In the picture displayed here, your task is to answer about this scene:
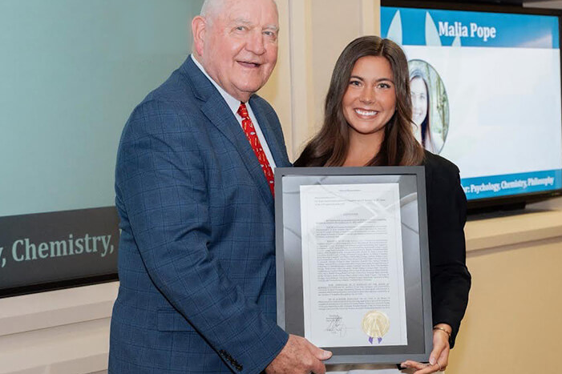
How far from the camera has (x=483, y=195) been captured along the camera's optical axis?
163 inches

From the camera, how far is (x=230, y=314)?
5.66ft

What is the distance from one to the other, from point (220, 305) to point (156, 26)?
1446 millimetres

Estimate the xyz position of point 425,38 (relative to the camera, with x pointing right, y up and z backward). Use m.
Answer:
(0.70, 0.72, -3.83)

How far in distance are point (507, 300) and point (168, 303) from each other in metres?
2.66

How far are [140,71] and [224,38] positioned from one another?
40.6 inches

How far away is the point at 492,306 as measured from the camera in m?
3.96

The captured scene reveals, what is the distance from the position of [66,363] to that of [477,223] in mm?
2276

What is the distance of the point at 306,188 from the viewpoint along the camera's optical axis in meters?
1.90

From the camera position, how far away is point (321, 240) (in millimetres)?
1907

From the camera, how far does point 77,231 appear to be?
8.80 ft

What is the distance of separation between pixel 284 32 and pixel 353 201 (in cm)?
132

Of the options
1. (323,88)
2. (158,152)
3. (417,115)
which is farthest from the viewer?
(417,115)

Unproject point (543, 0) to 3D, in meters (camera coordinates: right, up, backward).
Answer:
(1.49, 1.06, -4.48)

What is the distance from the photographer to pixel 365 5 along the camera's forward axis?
131 inches

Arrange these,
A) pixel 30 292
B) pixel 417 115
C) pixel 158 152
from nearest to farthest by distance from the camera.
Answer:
pixel 158 152 < pixel 30 292 < pixel 417 115

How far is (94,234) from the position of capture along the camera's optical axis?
272 centimetres

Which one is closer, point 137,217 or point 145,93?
point 137,217

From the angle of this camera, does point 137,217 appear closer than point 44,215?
Yes

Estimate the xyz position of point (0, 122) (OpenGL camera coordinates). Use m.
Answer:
(-0.89, 0.21, -2.50)

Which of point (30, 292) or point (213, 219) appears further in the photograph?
point (30, 292)

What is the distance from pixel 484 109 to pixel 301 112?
1.40 metres

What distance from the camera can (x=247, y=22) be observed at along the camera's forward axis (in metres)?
1.85
